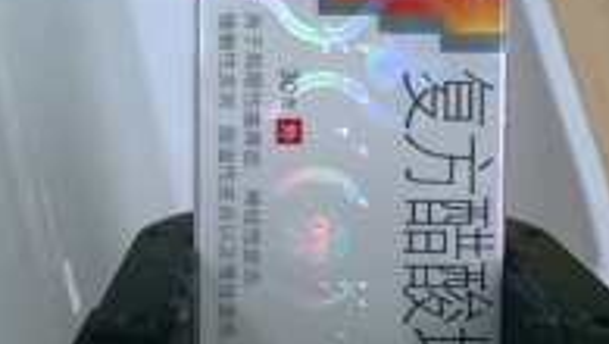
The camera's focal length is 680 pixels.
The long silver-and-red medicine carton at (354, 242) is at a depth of 8.9 centimeters.
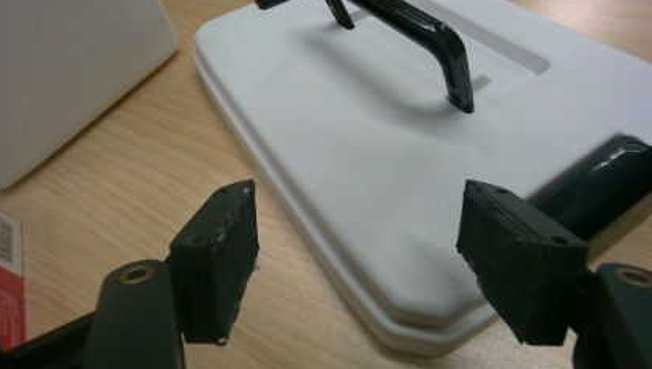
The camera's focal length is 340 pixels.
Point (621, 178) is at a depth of 12.6 centimeters.
